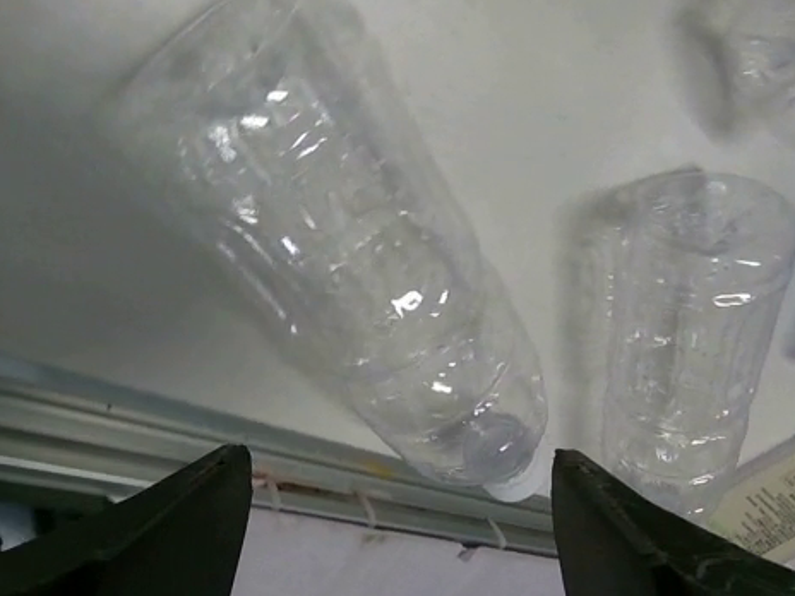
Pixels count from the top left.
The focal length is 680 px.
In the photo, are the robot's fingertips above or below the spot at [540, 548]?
above
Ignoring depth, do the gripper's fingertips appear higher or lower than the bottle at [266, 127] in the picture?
lower
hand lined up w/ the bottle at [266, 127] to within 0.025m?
no
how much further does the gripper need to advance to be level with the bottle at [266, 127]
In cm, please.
9.8cm
